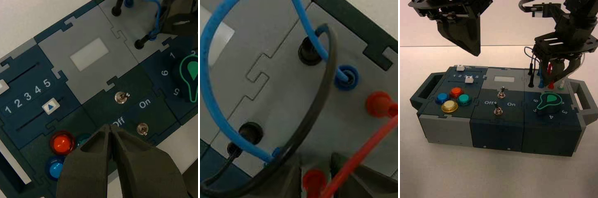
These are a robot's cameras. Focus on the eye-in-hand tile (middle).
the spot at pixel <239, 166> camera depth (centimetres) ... 15.0
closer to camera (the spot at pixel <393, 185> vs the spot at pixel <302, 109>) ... spot at pixel <393, 185>
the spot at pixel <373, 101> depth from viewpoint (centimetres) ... 13.7
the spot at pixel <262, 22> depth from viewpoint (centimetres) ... 14.2
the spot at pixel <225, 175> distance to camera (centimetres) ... 15.1
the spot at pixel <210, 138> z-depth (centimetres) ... 15.0
